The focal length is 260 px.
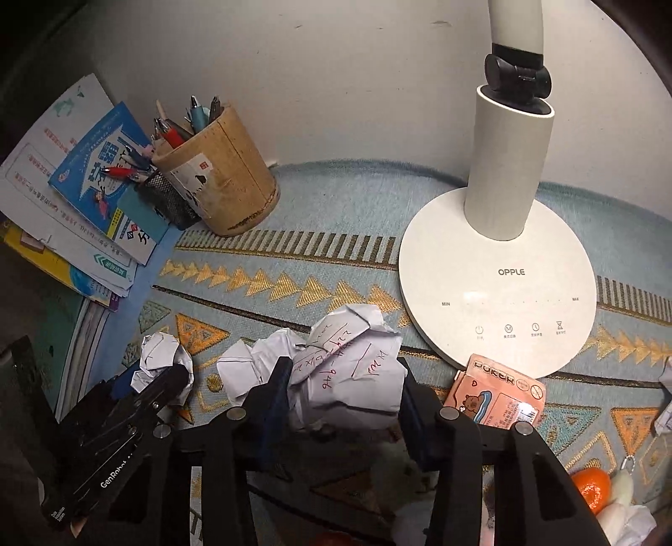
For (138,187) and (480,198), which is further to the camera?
(138,187)

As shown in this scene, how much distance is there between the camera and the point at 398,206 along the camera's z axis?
214 millimetres

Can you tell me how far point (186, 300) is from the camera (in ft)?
0.795

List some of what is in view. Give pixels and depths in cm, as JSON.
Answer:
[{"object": "desk lamp", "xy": [496, 294], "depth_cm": 14.3}]

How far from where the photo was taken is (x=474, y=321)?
141mm

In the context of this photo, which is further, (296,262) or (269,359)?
(296,262)

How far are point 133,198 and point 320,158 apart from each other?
268 mm

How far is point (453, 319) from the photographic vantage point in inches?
5.73

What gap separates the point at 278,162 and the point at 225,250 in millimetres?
120

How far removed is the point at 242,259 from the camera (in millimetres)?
241

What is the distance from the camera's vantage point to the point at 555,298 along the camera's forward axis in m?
0.128

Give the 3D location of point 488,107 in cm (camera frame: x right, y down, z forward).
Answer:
(7.4, -9.5, 8.7)

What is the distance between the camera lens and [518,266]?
0.145m

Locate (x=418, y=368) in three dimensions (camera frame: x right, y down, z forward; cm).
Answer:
(5.0, 4.5, 15.5)

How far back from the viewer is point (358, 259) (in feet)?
0.666

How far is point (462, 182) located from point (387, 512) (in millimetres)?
268

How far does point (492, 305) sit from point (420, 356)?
5.7 cm

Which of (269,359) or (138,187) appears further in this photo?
(138,187)
